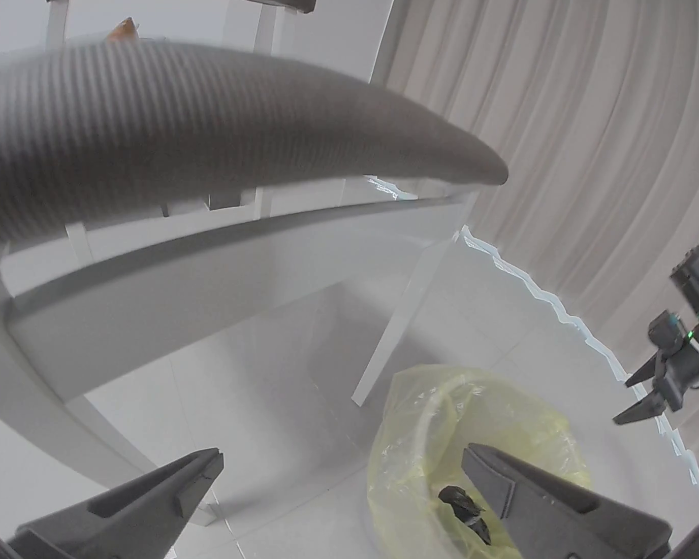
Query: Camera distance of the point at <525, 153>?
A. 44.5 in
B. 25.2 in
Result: A
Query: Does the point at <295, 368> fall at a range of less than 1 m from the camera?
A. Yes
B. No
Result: A
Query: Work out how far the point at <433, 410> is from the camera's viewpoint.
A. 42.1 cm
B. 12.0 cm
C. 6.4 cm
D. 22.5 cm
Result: D
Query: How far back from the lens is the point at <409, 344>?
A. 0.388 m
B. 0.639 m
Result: B
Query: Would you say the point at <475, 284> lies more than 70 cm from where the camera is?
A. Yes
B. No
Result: A
